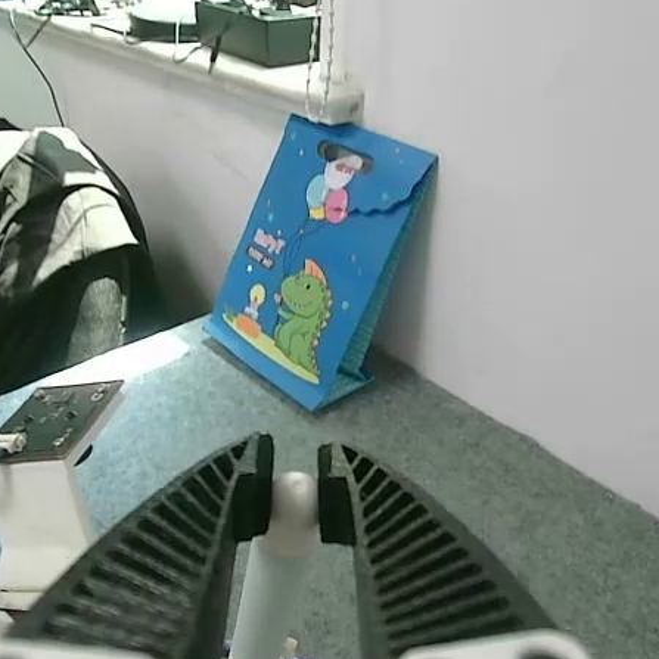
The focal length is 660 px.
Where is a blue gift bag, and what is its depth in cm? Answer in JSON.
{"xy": [310, 272], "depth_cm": 65.9}
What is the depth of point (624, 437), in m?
0.544
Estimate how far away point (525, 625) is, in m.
0.080
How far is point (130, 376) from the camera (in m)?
0.682
